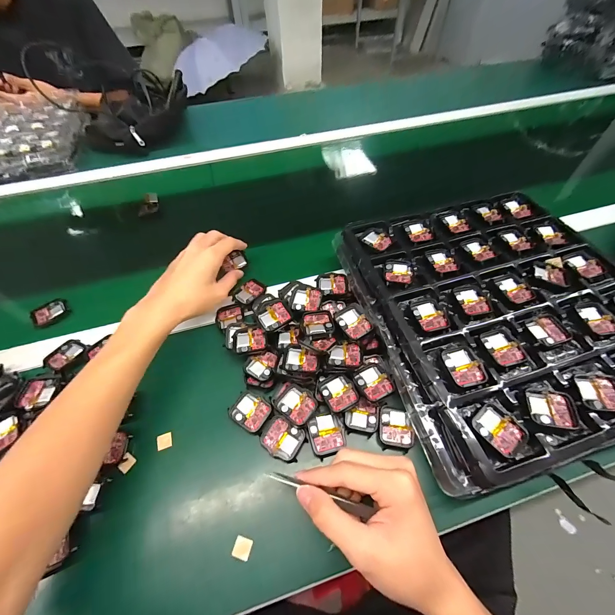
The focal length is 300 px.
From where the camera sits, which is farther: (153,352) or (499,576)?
(499,576)

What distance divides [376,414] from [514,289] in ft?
0.750

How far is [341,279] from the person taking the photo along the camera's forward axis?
41.2 cm

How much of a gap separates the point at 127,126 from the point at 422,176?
150.6 cm

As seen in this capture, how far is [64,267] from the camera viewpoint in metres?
1.113

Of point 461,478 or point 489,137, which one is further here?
point 489,137

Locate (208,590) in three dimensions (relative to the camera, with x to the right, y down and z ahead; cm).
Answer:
(-11.8, 33.6, 35.1)

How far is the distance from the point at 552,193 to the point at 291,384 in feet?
4.806

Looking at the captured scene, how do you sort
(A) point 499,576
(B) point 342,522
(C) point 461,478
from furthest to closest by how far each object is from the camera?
1. (A) point 499,576
2. (C) point 461,478
3. (B) point 342,522

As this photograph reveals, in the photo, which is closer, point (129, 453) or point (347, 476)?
point (347, 476)

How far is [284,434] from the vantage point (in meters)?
0.325

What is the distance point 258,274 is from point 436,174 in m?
1.485

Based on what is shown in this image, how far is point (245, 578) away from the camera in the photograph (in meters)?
0.379

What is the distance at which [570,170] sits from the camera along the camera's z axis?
114.1cm

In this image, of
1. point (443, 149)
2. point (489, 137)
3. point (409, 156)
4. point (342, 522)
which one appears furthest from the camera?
point (409, 156)

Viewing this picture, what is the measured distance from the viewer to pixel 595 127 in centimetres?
102.6

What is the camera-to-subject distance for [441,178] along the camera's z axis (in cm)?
158.2

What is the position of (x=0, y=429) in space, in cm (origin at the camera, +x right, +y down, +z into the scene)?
(-33.6, 13.3, 32.3)

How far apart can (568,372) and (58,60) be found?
1345 mm

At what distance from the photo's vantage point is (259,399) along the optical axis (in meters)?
0.347

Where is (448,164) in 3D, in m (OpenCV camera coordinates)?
(0.712, -0.722, 1.493)

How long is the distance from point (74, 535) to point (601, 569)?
3.914ft

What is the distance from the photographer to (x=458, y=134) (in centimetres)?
135.5
